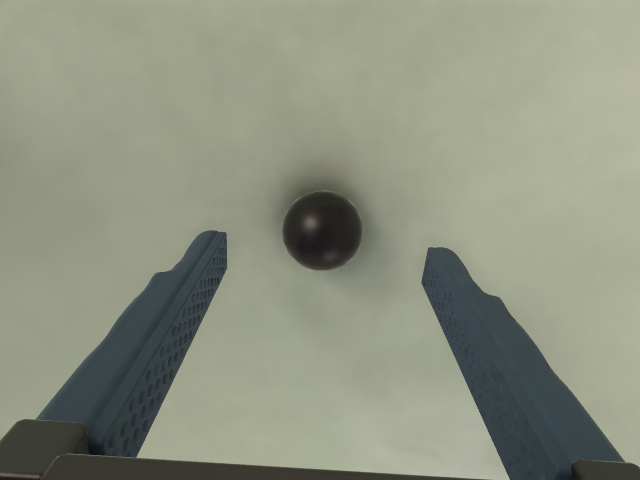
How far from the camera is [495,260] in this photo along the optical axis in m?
0.202

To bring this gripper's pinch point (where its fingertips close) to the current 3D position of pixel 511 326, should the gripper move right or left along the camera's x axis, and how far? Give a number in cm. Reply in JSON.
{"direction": "right", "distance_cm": 5.1}

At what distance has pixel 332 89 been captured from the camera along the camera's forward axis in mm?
172

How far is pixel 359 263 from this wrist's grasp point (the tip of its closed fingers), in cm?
4.0

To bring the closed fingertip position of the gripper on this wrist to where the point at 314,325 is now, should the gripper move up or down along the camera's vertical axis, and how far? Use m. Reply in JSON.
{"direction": "down", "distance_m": 0.038}

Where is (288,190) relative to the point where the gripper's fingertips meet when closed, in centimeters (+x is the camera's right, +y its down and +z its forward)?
(-1.7, -3.0, 2.2)

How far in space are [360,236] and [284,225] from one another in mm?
32

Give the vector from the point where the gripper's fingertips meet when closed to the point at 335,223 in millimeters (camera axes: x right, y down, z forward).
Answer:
(4, -14, -4)

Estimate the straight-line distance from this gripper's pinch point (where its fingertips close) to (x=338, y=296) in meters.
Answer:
0.049

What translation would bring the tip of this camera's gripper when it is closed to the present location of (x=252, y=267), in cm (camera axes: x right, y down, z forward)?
(-3.7, 0.7, 3.8)

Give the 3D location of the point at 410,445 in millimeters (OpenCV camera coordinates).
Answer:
(56, 127, 253)

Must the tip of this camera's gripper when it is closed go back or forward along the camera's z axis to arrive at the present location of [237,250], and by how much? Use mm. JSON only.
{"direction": "forward", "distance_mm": 34}

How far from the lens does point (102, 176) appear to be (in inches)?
7.41

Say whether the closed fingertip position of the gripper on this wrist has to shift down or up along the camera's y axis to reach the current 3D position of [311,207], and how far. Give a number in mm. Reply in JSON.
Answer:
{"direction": "up", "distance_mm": 21}

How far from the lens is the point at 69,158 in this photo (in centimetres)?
18.5

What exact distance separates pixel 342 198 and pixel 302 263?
3.2 centimetres

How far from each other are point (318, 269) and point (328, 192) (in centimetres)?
3.3

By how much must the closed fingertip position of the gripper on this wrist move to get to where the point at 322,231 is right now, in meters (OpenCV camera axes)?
(-0.002, -0.011, -0.005)

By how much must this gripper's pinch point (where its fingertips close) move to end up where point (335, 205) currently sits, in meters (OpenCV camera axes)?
(0.004, -0.021, -0.002)

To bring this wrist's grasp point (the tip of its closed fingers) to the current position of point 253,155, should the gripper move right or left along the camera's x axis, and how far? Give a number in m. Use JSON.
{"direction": "left", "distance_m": 0.032}
